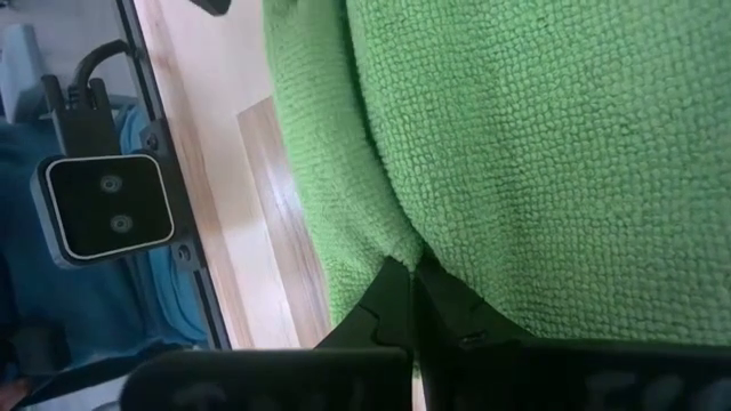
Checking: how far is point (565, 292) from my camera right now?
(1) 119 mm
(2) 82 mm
(2)
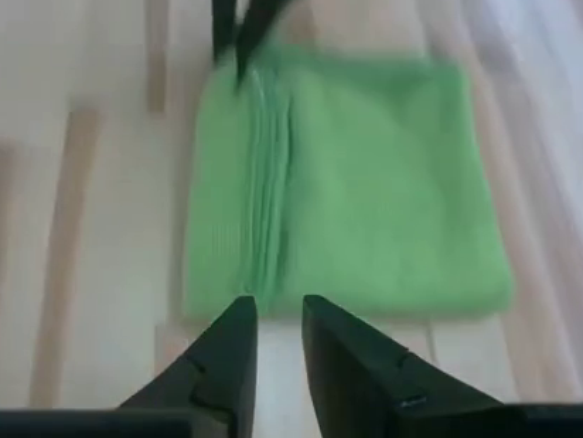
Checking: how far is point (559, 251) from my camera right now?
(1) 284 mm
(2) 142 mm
(1)
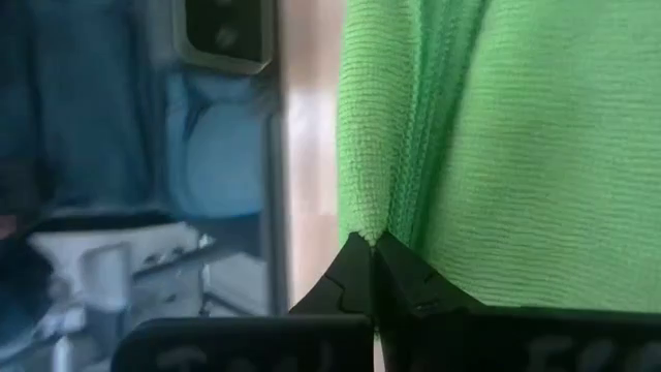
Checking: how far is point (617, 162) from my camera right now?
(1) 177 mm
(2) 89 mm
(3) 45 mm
(2)
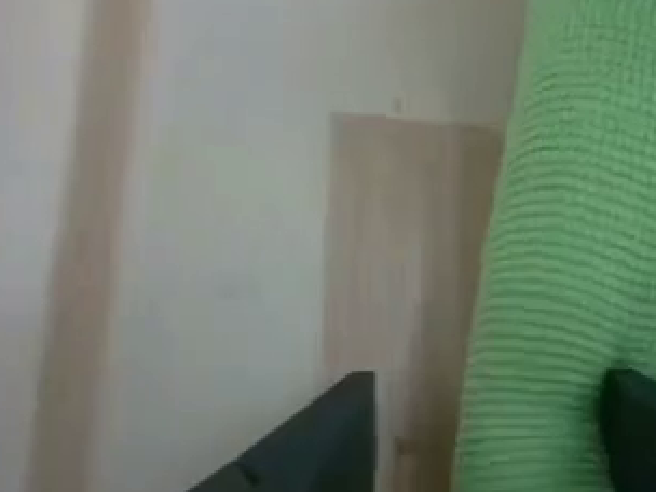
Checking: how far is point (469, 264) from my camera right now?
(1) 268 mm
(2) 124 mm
(2)
